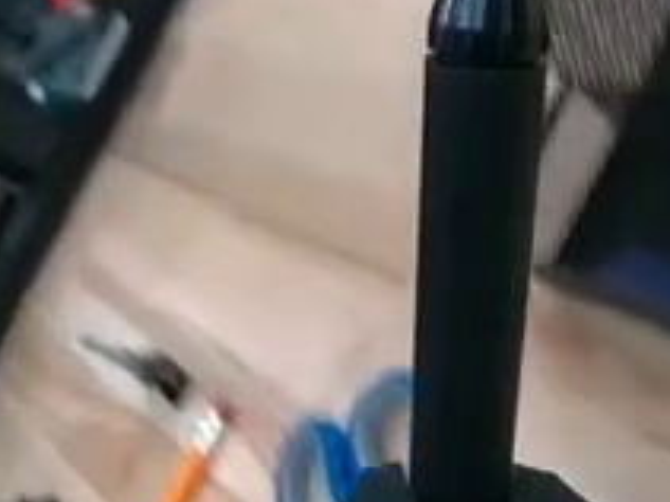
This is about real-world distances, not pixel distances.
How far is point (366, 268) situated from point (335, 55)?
12.2 cm

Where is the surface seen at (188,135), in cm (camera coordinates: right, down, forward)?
(-7.3, -5.8, 53.5)

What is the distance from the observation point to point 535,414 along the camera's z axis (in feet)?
0.990

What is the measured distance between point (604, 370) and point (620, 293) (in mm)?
26

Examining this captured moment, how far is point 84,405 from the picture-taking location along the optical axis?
499 millimetres

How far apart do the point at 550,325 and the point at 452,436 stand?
0.228 m

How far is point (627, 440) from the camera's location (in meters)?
0.276

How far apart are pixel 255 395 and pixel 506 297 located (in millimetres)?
324

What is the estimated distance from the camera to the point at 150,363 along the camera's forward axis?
468 mm

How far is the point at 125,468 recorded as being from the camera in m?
0.450

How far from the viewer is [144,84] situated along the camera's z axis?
0.600 metres

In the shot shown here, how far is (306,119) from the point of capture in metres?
0.462

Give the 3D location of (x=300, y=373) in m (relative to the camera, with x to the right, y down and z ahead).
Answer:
(-0.013, 0.047, 0.389)

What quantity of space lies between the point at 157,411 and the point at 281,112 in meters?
0.145

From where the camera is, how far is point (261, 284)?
43.3 centimetres

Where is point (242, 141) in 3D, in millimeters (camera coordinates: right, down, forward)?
(-42, -50, 493)

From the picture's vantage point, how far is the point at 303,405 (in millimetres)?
380

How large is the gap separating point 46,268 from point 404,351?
304mm
